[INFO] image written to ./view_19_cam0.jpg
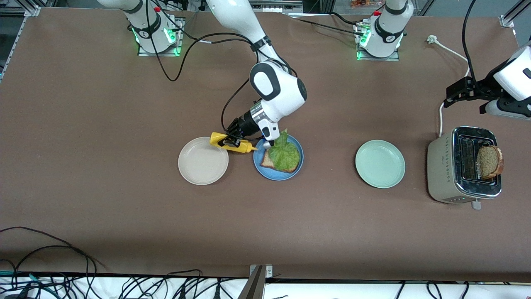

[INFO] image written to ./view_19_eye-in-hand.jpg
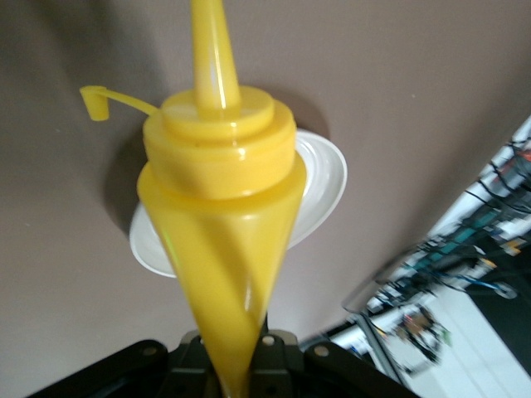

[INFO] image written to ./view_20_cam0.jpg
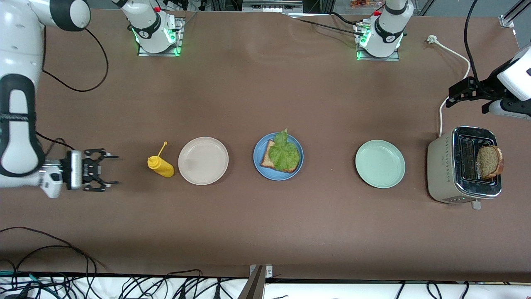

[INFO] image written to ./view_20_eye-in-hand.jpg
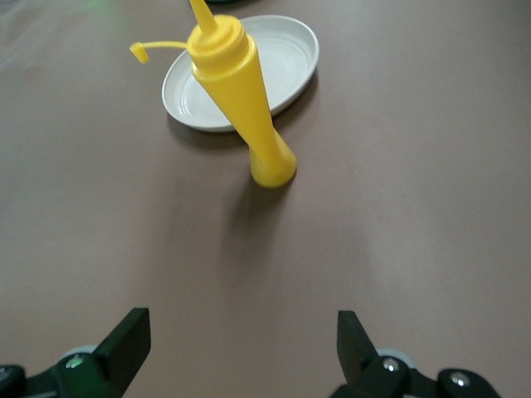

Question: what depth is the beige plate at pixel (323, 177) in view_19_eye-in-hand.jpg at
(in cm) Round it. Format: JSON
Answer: {"value_cm": 31}

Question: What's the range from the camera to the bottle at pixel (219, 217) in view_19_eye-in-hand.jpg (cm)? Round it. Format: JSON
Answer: {"value_cm": 7}

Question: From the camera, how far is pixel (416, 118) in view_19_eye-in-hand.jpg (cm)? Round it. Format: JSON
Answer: {"value_cm": 33}

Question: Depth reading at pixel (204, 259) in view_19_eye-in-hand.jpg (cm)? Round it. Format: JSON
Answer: {"value_cm": 8}

